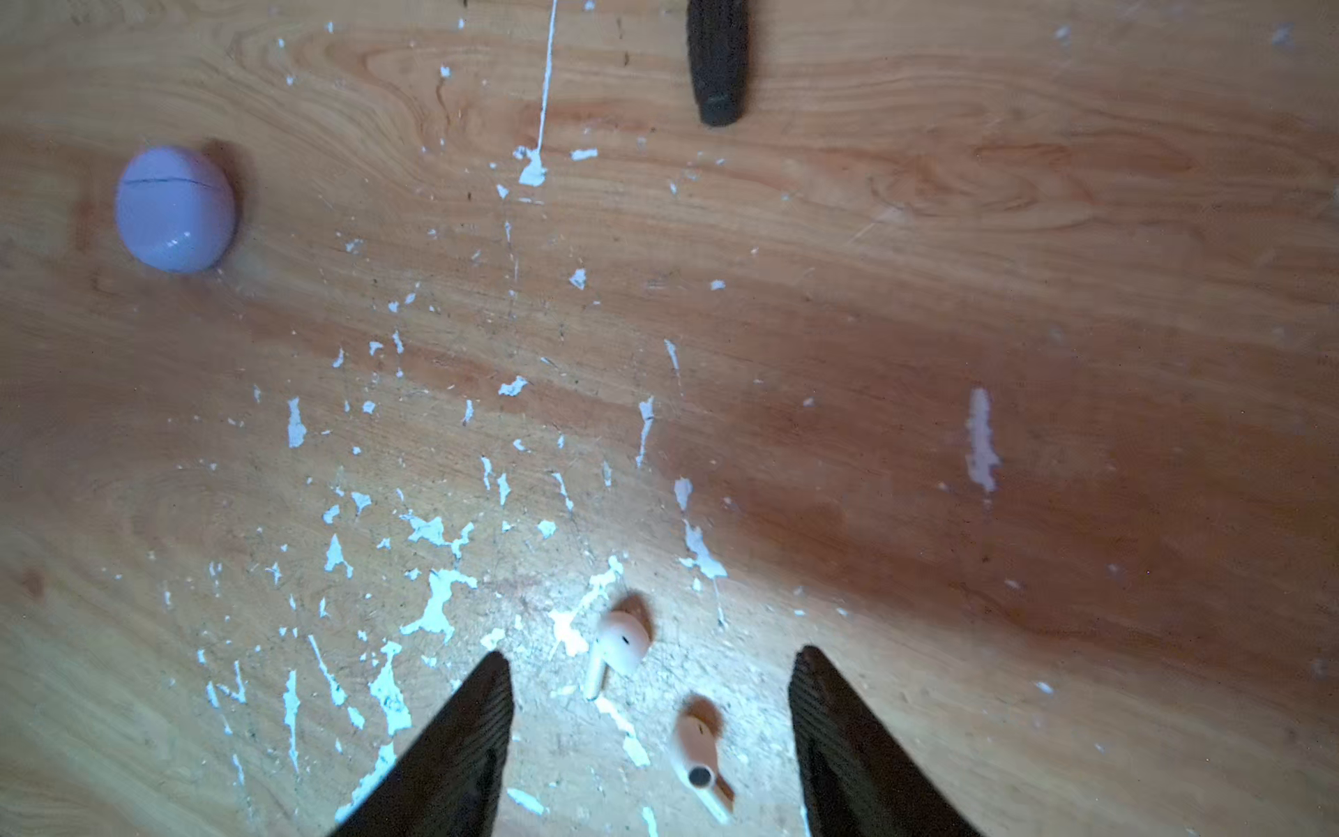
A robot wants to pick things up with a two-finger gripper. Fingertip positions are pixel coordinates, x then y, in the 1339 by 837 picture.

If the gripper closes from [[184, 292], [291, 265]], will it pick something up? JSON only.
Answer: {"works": false, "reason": "slips"}

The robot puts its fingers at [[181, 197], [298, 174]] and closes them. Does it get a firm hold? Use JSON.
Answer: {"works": false, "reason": "finger_hits_object"}

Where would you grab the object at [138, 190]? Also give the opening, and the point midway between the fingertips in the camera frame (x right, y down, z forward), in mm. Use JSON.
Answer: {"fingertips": [[173, 299], [220, 136]], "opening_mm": 72, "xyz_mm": [-204, -78, 210]}

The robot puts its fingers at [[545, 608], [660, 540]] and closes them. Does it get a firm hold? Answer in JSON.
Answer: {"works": false, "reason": "misses"}

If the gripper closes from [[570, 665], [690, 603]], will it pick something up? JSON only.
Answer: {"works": true}

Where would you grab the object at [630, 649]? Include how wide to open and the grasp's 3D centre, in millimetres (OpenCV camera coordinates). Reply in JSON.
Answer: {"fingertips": [[588, 659], [670, 608]], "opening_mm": 34, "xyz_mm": [-8, 72, 158]}

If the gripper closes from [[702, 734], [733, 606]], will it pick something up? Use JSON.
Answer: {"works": false, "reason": "finger_hits_object"}

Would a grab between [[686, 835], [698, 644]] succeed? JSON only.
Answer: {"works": true}

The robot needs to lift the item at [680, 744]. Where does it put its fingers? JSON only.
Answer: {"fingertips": [[684, 794], [701, 684]]}

